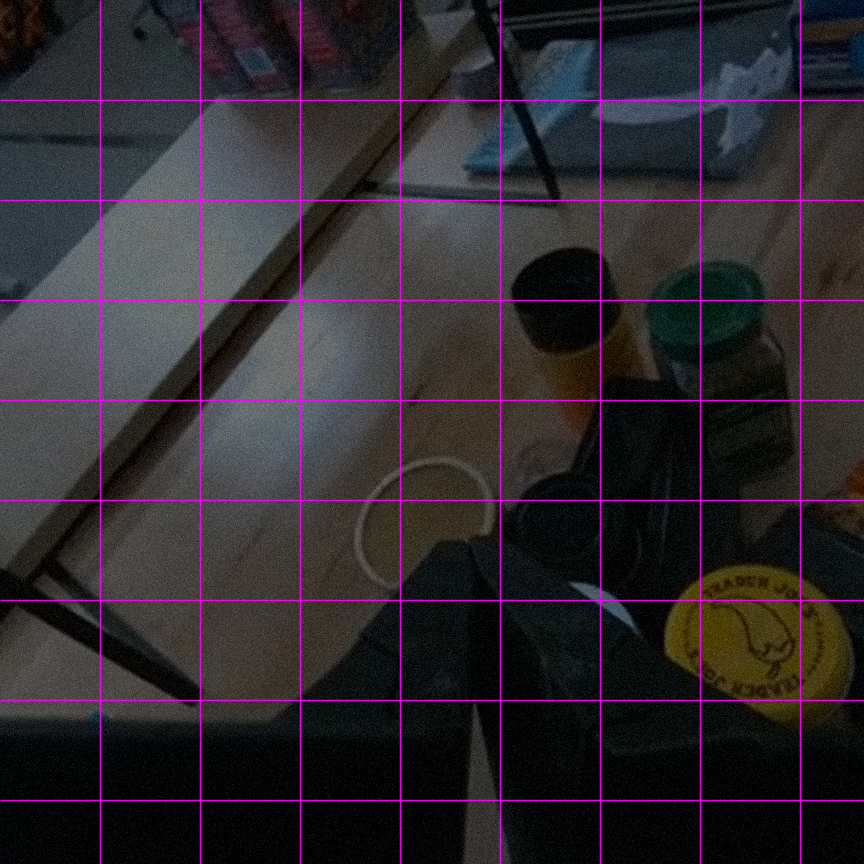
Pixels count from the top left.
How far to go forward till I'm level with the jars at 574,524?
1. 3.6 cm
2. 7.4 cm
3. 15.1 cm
3.
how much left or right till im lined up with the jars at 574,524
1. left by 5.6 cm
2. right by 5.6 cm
2.
